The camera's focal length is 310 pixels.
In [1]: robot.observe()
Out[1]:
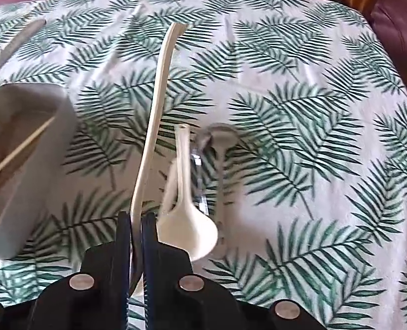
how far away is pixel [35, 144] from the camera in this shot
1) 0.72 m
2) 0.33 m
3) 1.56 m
2
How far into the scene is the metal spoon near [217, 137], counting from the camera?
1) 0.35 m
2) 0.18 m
1
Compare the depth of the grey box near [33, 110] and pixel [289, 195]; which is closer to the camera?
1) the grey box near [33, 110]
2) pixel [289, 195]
2
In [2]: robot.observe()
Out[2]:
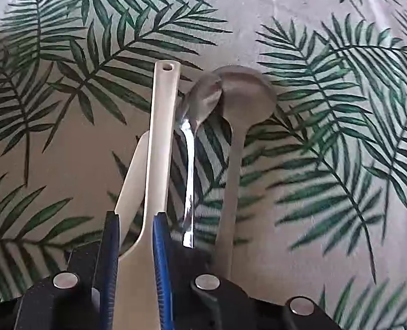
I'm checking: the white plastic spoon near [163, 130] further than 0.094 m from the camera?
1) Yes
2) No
1
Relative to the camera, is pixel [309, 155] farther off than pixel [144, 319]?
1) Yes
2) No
1
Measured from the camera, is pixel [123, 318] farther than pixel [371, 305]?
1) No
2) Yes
1
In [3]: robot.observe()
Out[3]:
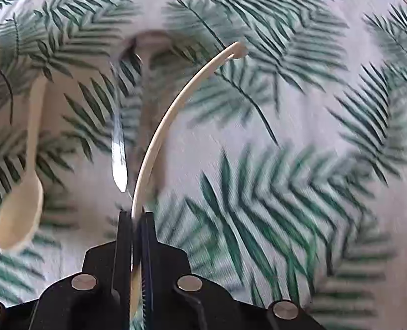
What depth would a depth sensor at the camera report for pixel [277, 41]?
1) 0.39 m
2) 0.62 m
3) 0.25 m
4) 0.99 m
3
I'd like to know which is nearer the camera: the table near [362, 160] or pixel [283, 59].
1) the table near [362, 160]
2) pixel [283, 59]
1
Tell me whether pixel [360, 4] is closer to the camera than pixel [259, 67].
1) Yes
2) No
2
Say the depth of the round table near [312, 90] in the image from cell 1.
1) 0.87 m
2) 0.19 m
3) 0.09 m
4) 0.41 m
4
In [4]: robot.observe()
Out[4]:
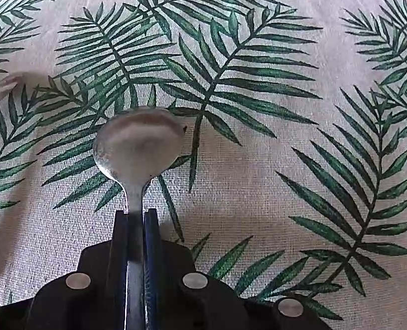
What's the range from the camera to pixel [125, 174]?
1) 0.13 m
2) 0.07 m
1
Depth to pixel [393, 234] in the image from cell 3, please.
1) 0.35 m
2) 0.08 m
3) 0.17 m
3
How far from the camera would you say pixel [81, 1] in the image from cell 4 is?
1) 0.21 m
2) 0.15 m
1
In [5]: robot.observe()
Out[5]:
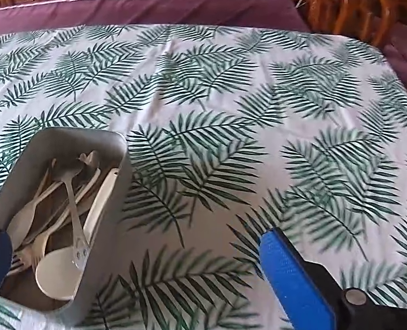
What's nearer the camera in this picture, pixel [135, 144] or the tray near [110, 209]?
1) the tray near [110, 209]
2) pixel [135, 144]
1
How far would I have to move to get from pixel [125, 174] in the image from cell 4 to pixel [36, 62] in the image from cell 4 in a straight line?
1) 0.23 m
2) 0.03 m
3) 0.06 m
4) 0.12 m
4
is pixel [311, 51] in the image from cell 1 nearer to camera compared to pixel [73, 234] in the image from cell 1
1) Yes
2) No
2
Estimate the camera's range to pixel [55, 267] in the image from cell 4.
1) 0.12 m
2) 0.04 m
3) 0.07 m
1
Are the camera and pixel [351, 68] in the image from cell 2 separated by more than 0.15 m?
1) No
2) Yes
2
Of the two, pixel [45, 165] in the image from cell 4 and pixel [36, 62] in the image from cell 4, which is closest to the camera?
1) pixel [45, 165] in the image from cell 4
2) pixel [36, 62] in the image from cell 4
1
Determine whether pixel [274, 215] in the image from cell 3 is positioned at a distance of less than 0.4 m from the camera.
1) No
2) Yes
2
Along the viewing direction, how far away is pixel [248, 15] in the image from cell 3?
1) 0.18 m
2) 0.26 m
2
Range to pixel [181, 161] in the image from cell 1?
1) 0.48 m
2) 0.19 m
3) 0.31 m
3
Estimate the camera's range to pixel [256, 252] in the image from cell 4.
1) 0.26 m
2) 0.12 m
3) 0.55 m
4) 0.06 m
2
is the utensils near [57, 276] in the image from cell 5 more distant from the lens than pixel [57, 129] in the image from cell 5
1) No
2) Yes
1
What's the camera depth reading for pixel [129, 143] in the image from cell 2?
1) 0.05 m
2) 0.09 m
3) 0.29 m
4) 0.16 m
4
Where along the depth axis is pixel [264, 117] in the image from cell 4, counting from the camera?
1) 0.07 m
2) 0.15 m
2
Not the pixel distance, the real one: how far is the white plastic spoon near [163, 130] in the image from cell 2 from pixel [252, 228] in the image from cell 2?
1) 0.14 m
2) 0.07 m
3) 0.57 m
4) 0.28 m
2
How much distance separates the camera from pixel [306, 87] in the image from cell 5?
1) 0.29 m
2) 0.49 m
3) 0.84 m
2
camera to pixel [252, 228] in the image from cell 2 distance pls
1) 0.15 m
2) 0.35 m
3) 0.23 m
1
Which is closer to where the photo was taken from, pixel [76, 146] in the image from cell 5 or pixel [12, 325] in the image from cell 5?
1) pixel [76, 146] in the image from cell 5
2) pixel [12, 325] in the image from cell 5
2
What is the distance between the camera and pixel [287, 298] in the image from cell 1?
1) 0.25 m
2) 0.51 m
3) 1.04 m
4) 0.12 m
1
